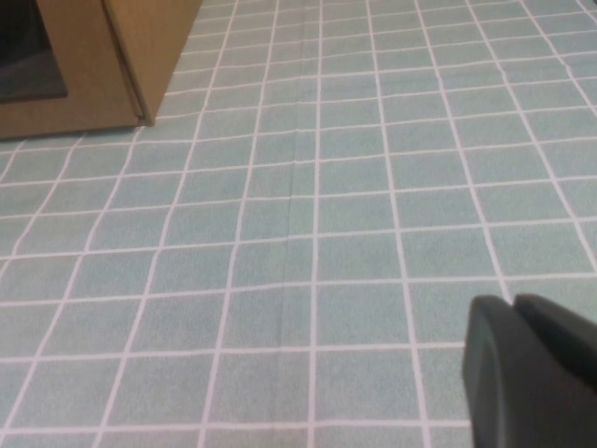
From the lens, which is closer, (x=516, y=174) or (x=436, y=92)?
(x=516, y=174)

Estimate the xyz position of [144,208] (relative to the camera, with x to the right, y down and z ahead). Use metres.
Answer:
(-0.095, -0.014, 0.366)

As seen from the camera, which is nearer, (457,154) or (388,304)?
(388,304)

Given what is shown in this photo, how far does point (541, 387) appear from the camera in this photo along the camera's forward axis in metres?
0.074

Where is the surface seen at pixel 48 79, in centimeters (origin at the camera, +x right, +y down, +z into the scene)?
(-17.6, -10.9, 41.1)

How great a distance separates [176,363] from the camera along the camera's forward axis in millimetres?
272

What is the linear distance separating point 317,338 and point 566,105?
0.851ft

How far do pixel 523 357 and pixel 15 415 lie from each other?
0.248m

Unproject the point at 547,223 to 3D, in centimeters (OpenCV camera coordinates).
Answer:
(14.1, -0.4, 31.4)

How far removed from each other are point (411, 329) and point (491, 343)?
18.4cm

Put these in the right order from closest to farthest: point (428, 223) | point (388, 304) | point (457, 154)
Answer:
point (388, 304)
point (428, 223)
point (457, 154)

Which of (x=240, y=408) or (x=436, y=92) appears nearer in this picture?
(x=240, y=408)

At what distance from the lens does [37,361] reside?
28.3cm

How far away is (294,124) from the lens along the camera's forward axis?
42.1 cm

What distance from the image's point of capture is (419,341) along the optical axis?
0.265m

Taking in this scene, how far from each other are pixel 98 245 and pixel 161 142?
0.112m

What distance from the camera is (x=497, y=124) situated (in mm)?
390

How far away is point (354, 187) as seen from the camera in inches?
14.09

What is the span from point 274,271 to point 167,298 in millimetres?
60

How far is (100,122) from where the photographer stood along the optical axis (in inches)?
17.19

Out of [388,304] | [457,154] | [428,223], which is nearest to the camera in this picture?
[388,304]

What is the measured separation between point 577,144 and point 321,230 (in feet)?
0.580

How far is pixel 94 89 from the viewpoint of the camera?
41.6 cm
